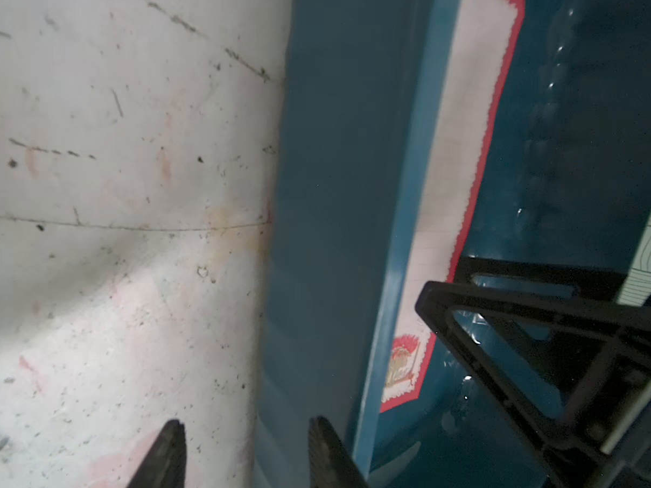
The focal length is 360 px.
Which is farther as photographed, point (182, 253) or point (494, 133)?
point (494, 133)

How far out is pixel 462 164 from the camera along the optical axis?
0.224 m

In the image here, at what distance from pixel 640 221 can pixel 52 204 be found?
0.298 m

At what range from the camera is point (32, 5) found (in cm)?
7.5

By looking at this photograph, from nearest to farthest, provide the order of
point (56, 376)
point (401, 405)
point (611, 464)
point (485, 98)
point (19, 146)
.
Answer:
point (19, 146) < point (56, 376) < point (611, 464) < point (485, 98) < point (401, 405)

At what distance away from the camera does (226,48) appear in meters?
0.114

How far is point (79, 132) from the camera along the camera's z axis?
0.294 feet

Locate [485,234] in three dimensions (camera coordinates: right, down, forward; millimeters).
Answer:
(100, -6, 266)

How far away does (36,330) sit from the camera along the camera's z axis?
3.74 inches

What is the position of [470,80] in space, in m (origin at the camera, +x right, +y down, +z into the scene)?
(0.071, -0.079, 0.205)

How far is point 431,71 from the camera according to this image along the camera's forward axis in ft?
0.277

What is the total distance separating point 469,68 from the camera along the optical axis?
20.1cm

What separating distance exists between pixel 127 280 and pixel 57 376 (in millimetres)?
36

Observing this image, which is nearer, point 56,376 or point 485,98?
point 56,376

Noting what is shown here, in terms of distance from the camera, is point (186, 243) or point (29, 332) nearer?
point (29, 332)

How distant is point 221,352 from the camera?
14.9cm

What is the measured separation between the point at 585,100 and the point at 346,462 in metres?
0.261

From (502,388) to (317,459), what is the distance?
0.098 meters

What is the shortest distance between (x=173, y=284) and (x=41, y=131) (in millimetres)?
63

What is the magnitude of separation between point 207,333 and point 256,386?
1.68 inches

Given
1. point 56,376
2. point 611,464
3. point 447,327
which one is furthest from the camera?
point 447,327

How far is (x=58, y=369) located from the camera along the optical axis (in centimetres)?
10.3

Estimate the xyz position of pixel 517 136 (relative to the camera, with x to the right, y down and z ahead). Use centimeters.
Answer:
(11.4, -6.3, 25.6)
